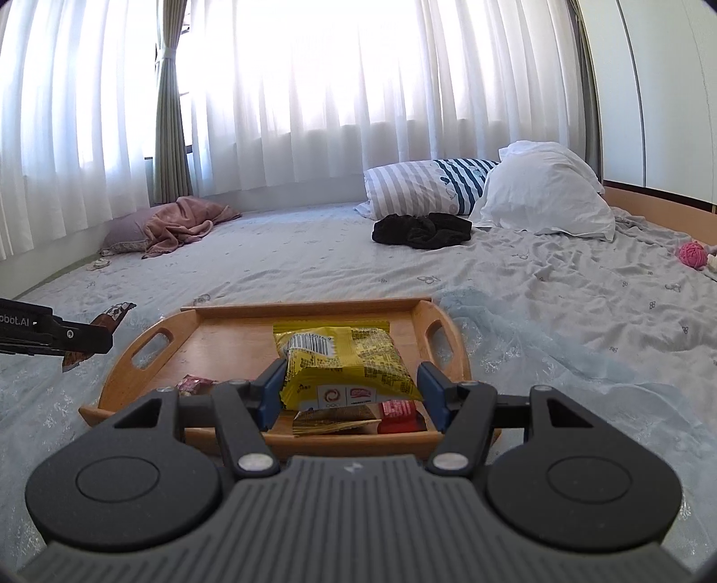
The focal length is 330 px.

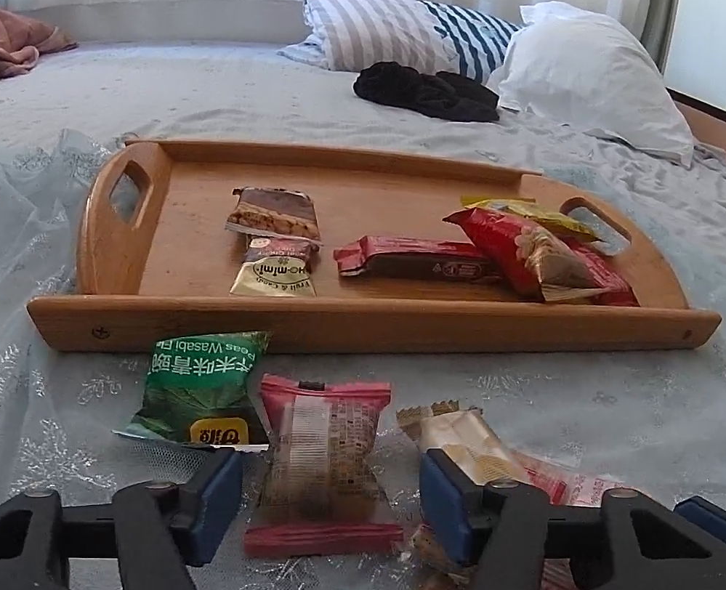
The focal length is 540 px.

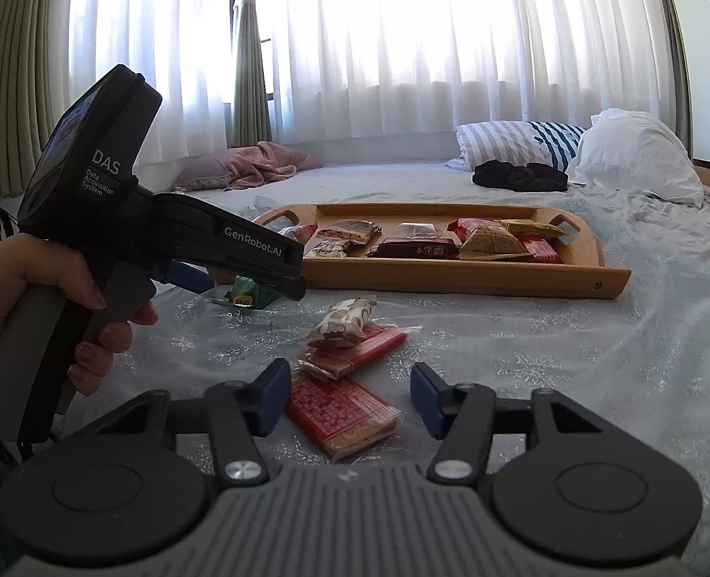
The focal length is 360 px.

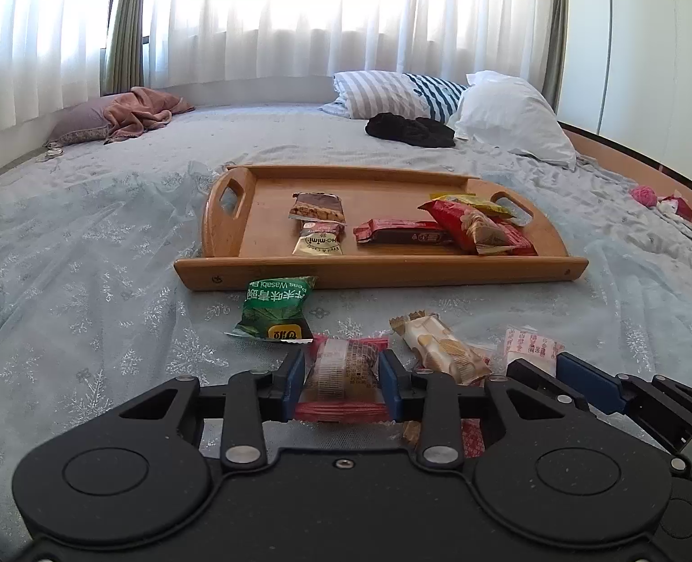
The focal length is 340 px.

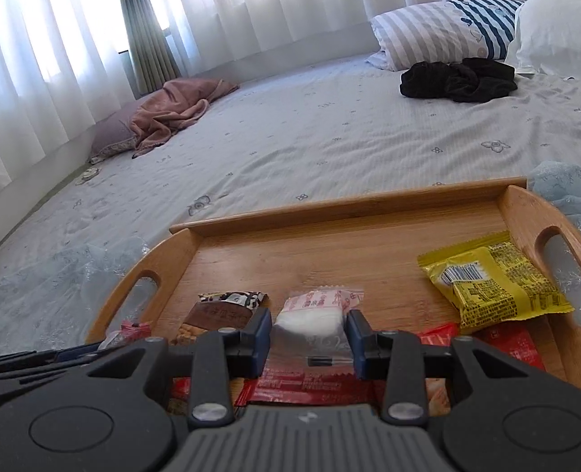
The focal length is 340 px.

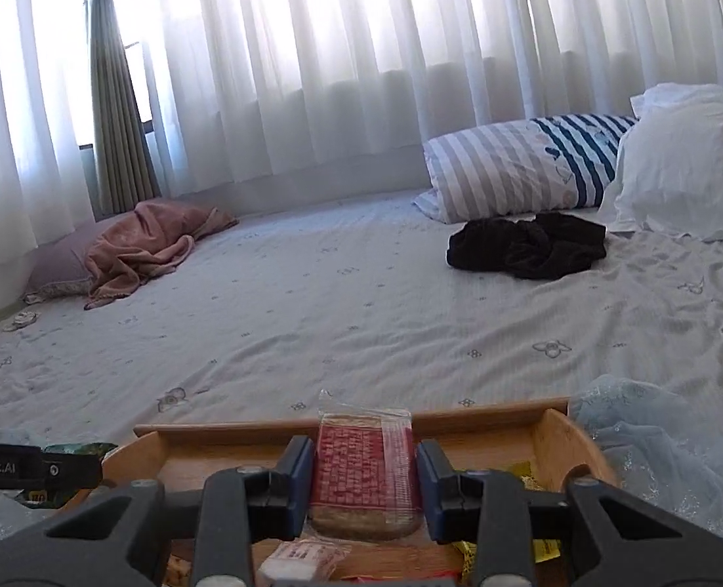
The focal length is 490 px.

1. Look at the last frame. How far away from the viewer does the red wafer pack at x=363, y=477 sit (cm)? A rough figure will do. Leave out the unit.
13
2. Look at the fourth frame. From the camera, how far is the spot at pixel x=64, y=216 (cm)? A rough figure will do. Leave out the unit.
31
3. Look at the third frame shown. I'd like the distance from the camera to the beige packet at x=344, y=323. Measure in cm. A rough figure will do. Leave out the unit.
19
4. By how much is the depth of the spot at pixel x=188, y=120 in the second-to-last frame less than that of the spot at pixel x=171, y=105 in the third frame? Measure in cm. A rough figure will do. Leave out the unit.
18
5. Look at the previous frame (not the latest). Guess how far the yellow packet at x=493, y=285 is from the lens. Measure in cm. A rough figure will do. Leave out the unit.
17
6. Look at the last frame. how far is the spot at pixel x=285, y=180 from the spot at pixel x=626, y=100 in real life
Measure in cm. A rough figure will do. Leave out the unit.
119
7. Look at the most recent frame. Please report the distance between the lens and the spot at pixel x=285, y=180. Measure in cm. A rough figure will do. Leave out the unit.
166
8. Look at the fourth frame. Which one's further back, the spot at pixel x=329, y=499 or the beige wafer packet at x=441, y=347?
beige wafer packet at x=441, y=347
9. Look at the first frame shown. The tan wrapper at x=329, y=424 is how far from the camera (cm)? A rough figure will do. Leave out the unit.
23
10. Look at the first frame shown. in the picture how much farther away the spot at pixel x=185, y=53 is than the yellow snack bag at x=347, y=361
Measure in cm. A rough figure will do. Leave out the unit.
123
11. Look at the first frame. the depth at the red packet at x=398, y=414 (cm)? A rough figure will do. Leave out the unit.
24
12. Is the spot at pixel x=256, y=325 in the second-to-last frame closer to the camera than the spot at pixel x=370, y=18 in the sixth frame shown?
yes
